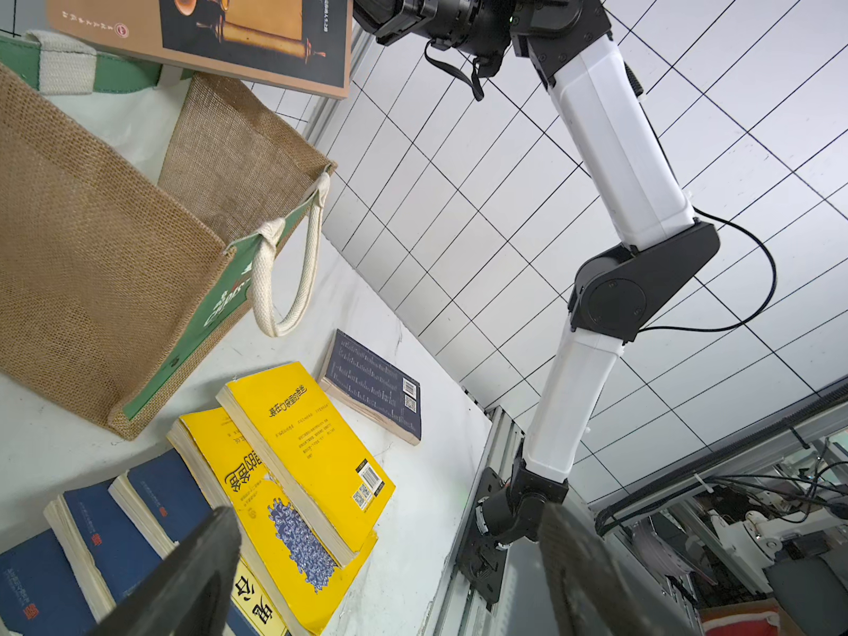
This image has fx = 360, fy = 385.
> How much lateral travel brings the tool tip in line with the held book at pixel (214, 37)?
Close to 13.0 cm left.
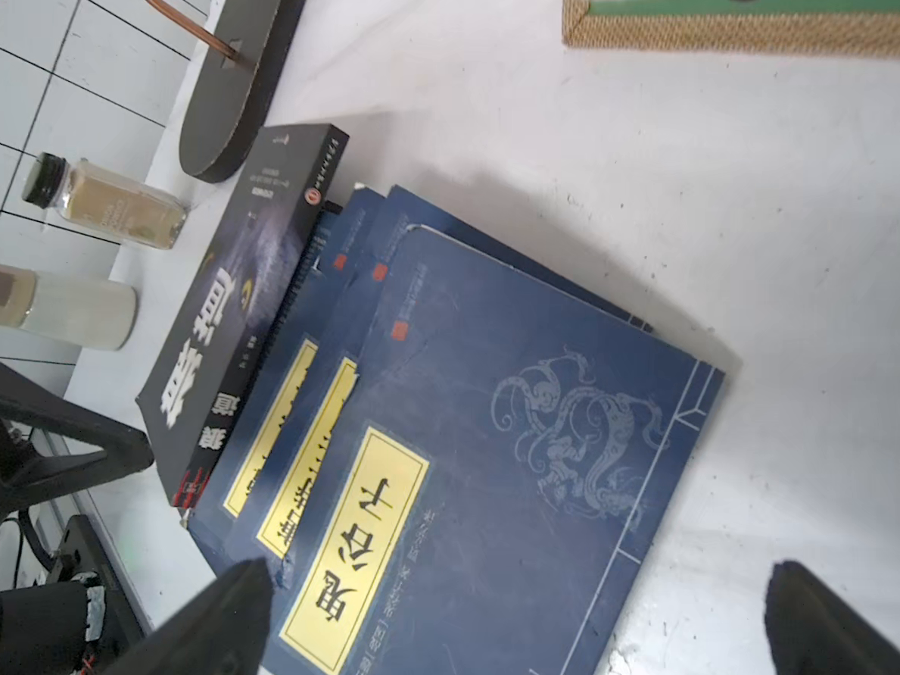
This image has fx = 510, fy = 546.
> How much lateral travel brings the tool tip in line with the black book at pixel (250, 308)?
Close to 14.7 cm left.
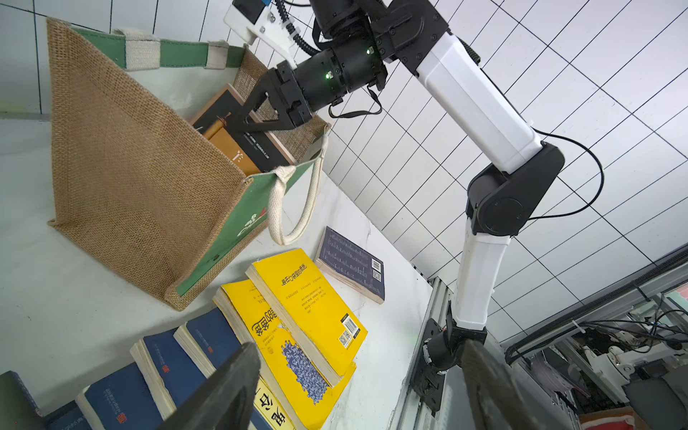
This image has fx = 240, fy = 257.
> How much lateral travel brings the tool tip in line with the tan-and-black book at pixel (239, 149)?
Close to 16.7 cm left.
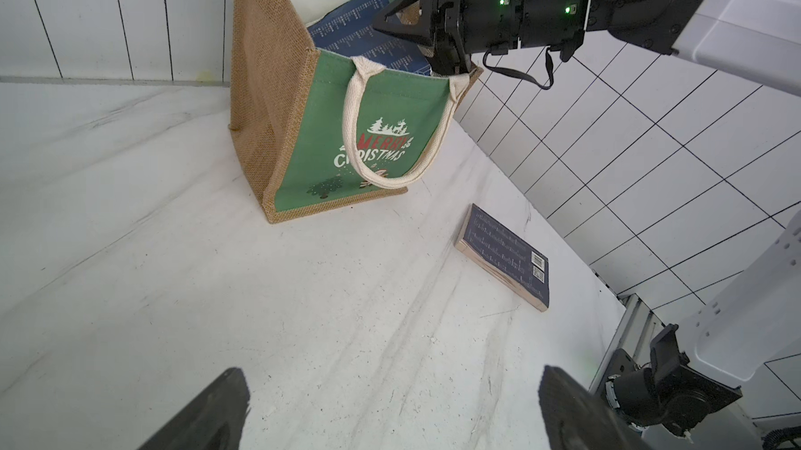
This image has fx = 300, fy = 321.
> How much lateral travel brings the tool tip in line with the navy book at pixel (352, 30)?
Close to 4.4 cm left.
